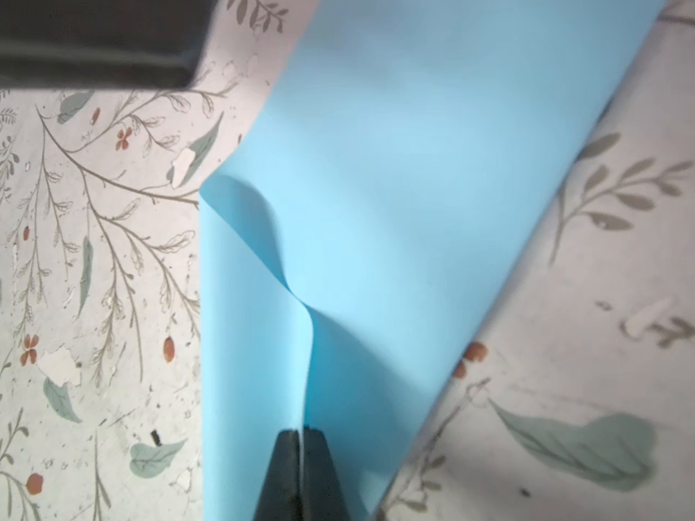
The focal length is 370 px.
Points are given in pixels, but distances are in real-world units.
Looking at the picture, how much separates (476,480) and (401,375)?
25mm

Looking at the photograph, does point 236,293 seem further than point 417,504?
Yes

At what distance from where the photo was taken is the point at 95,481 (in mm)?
126

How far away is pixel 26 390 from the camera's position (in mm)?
150

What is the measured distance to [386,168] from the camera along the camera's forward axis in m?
0.108

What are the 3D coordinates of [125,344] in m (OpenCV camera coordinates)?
(-0.087, 0.031, 0.134)

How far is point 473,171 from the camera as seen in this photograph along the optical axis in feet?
0.327

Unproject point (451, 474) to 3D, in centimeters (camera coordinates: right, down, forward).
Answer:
(2.3, 4.5, 8.9)

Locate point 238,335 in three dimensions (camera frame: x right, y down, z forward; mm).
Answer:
(-35, 22, 114)

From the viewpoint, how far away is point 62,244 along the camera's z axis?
16.2 cm

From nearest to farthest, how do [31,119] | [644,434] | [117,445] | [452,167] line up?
[644,434] → [452,167] → [117,445] → [31,119]

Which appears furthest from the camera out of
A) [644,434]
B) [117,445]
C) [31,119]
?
[31,119]

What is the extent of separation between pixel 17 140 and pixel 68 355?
15.1cm

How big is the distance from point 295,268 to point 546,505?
0.258 ft

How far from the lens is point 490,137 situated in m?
0.100

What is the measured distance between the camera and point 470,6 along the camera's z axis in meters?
0.108

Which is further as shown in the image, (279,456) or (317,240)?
(317,240)

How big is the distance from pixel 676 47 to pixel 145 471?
0.602 feet

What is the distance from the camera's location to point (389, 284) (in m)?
0.102

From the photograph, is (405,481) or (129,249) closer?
(405,481)

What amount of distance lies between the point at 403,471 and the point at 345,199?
0.227ft

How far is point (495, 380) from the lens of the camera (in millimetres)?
90

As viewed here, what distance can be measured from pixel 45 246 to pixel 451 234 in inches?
7.58
